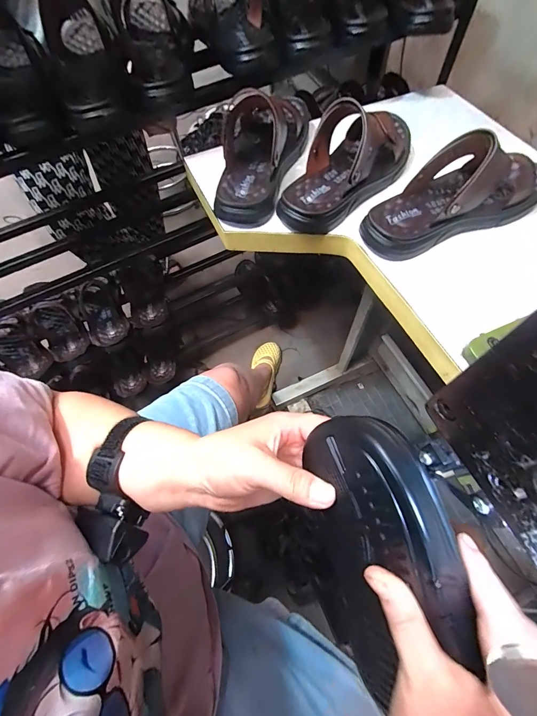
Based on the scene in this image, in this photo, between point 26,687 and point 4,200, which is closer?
point 26,687

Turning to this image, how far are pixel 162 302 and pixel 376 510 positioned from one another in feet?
2.591

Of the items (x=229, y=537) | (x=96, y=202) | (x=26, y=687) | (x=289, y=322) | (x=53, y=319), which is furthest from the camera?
(x=289, y=322)

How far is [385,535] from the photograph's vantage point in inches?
7.04

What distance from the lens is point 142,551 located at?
0.364 metres

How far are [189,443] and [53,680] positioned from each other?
153 mm

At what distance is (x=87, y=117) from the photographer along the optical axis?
0.447m

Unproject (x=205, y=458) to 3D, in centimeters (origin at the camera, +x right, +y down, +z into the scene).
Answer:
(-4.6, 7.4, 24.0)

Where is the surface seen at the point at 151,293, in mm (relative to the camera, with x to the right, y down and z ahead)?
(-311, -173, 868)

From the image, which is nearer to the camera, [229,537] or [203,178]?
[203,178]

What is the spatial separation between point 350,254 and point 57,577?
47.0 cm

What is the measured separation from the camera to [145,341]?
1.013m

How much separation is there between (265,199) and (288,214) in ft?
0.132

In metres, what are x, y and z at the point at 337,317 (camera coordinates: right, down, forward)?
(0.250, -0.149, 1.190)

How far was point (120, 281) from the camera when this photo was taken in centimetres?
87.7

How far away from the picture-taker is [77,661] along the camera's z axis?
204 mm

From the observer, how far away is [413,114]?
62.7cm

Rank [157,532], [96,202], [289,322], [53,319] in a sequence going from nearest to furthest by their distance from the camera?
1. [157,532]
2. [96,202]
3. [53,319]
4. [289,322]

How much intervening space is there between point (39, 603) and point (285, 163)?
1.932 feet

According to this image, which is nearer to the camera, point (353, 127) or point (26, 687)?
point (26, 687)

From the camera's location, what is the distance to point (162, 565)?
388 mm

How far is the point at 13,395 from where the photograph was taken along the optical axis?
0.877 ft

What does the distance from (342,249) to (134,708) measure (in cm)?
50.9
